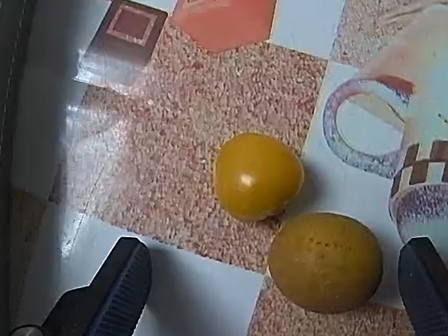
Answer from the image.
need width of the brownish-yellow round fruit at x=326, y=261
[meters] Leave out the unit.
0.03
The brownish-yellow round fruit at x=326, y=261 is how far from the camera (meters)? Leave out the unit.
0.10
